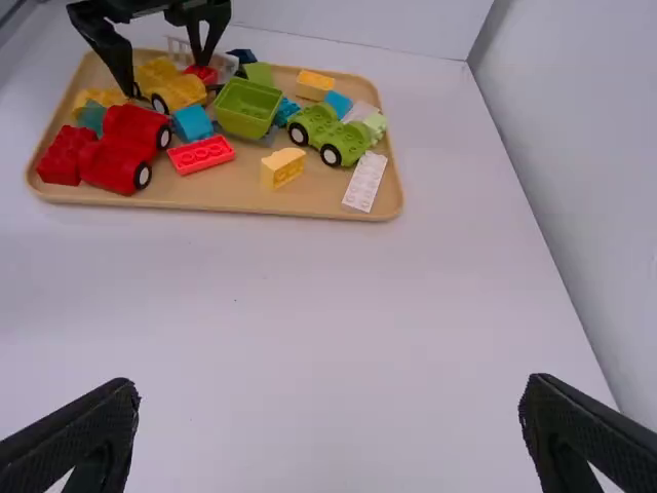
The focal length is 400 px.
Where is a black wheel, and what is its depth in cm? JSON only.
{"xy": [298, 134], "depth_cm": 47.4}
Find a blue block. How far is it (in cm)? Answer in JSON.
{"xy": [341, 103], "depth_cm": 51.1}
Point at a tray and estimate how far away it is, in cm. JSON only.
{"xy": [229, 187], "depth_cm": 42.6}
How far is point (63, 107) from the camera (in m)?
0.440
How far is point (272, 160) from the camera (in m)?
0.418
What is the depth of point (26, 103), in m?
0.447
